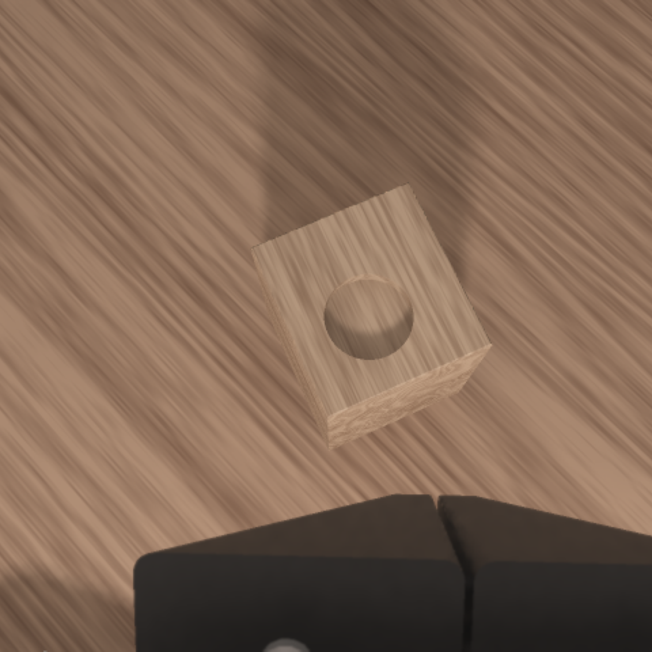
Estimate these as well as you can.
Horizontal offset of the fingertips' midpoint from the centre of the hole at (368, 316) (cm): 8
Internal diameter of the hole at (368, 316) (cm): 3
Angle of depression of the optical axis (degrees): 74
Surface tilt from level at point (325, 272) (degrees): 0
